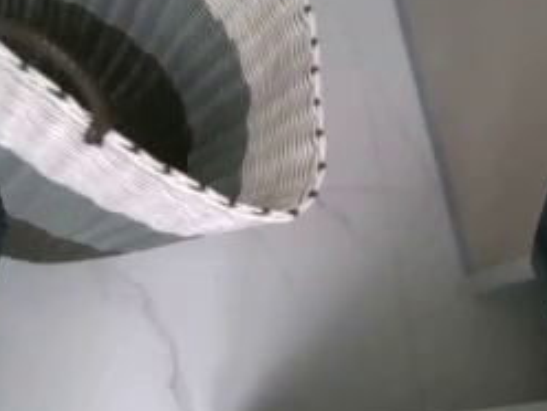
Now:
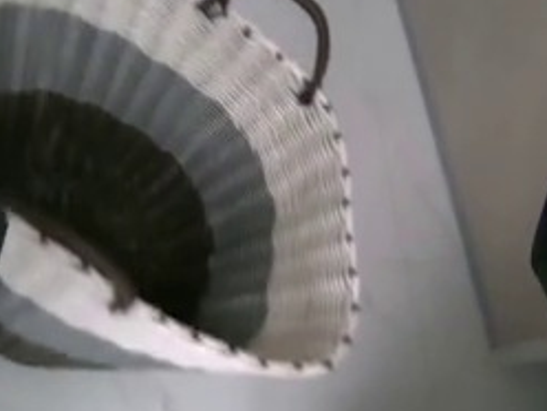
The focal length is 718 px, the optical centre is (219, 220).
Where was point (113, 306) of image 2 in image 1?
[90, 137]
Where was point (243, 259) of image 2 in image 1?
[220, 148]
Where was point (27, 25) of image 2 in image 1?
out of view
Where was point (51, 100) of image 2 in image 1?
[39, 1]
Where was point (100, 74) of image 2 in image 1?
out of view
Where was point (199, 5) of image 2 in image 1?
out of view
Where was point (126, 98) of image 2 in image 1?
out of view
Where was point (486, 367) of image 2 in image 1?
[459, 293]
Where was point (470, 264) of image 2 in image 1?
[446, 195]
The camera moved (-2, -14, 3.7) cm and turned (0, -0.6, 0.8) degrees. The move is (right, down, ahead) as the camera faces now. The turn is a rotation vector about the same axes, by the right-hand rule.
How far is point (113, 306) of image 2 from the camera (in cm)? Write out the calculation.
Same point in image 1: (90, 137)
Lens distortion: small
Corrected for the turn = (90, 137) rotated by (0, 0.6, -0.8) degrees = (97, 139)
Shift in y = 139 - 306 = -167 px
Pixels from centre = 139 - 220 = -81 px
Depth = (focal length · move down - pixels from centre · move ahead) / shift = (718 · (-14) - (-81) · 3.7) / (-167) = (-10052 - (-299.7)) / (-167) = -9752.3 / (-167) = 58.4 cm
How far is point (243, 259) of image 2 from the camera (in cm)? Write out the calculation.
Same point in image 1: (220, 148)
Lens distortion: small
Corrected for the turn = (220, 148) rotated by (0, 0.6, -0.8) degrees = (227, 148)
Shift in y = 148 - 259 = -111 px
Pixels from centre = 148 - 220 = -72 px
Depth = (focal length · move down - pixels from centre · move ahead) / shift = (718 · (-14) - (-72) · 3.7) / (-111) = (-10052 - (-266.4)) / (-111) = -9785.6 / (-111) = 88.2 cm
